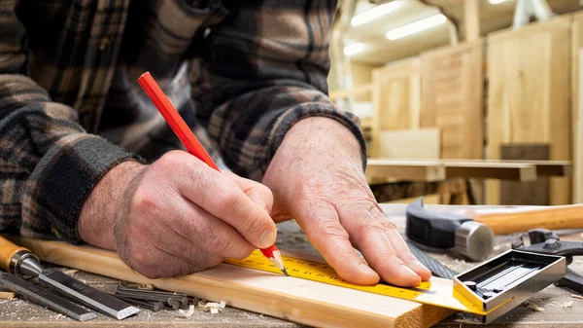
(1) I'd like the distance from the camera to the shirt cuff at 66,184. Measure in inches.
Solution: 21.1
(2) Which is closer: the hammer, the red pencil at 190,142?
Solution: red pencil
